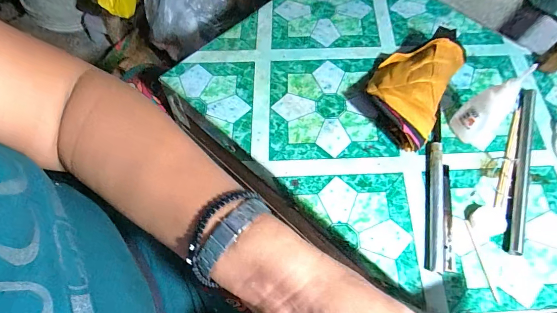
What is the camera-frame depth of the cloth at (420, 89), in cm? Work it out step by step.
Edge pixels: (375, 107), (464, 50)
Actual span across the line of sight ≈ 13.3 cm
Apparent span = √((464 - 375)² + (107 - 50)²) = 106 px
Focal length ≈ 310 px
Depth = focal length × actual span / apparent span = 310 × 13.3 / 106 = 38.9 cm
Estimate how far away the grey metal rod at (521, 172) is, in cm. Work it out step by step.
Edge pixels: (528, 89), (514, 254)
Actual span across the line of sight ≈ 19.5 cm
Apparent span = √((528 - 514)² + (254 - 89)²) = 166 px
Depth = focal length × actual span / apparent span = 310 × 19.5 / 166 = 36.4 cm
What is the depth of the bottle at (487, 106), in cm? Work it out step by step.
Edge pixels: (535, 63), (476, 148)
Actual span across the line of sight ≈ 11.6 cm
Apparent span = √((535 - 476)² + (148 - 63)²) = 103 px
Depth = focal length × actual span / apparent span = 310 × 11.6 / 103 = 34.9 cm
